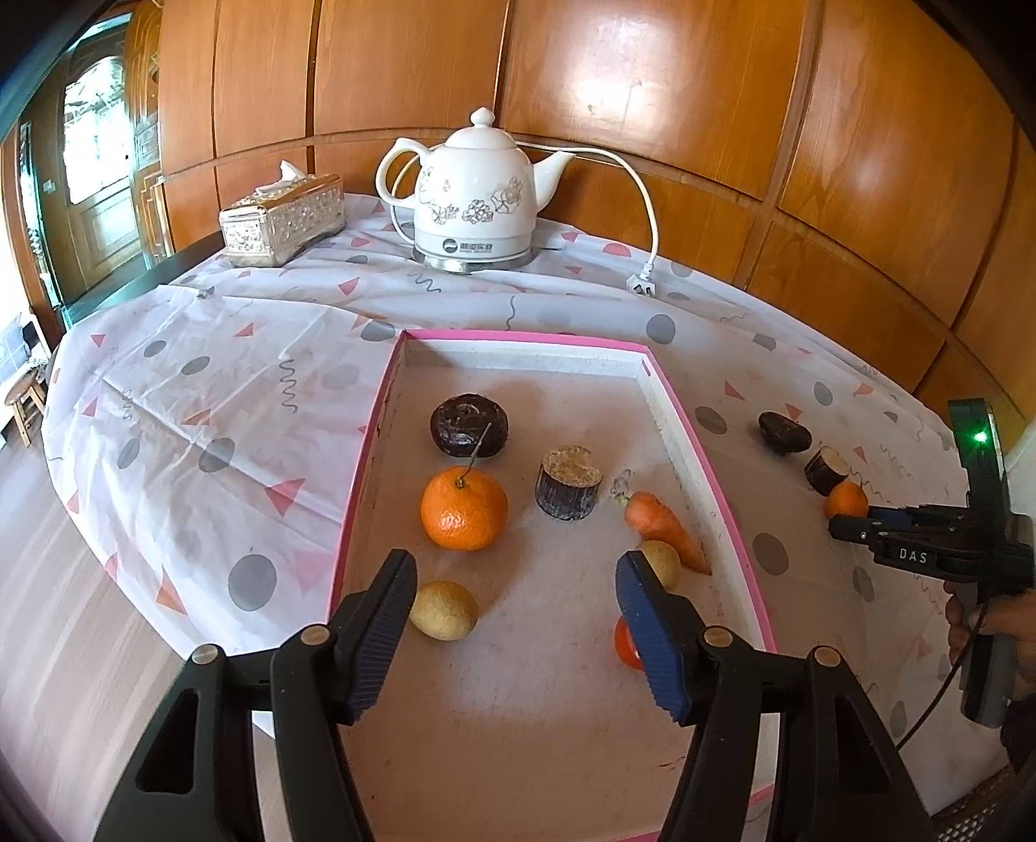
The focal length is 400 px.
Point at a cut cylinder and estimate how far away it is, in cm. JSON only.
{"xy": [568, 483], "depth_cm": 19.4}
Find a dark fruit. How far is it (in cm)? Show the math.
Position in the image: (469, 425)
Edge pixels: (429, 426), (508, 426)
Span in the image = 508 - 429 = 79 px
Real span ≈ 4.5 cm
Distance from the camera = focal length × real span / span in the image = 400 × 4.5 / 79 = 22.8 cm
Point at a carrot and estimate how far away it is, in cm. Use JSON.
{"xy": [667, 528], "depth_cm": 19.3}
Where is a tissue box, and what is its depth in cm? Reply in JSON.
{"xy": [281, 218], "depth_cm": 39.2}
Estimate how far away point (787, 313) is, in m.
0.45
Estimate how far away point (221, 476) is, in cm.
20.1
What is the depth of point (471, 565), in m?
0.19
